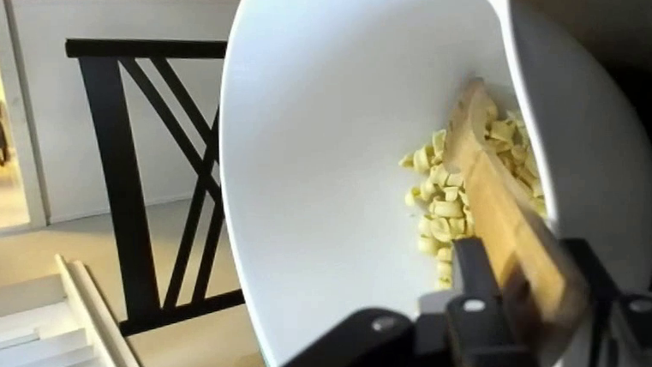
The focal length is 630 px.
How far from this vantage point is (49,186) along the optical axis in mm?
1755

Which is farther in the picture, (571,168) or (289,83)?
(289,83)

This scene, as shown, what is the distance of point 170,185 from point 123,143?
92.8 cm

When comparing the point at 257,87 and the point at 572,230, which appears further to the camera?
the point at 257,87

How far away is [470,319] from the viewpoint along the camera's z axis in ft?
0.387

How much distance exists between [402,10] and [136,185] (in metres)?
0.782

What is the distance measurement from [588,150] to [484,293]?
9.7 cm

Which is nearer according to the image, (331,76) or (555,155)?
(555,155)

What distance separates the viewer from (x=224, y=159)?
419mm

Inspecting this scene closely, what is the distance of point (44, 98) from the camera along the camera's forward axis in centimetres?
169.5

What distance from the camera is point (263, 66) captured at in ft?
1.264

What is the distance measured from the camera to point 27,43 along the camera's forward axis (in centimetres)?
164.4

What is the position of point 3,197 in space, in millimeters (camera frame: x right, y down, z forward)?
(-897, 45, 1915)

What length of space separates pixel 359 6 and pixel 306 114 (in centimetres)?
8.9

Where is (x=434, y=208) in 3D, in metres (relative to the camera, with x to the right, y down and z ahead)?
(0.076, 0.018, 0.432)

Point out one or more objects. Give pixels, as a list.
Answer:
- wooden spoon (500, 204)

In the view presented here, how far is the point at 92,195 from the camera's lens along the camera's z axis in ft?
5.953

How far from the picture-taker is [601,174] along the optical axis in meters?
0.208
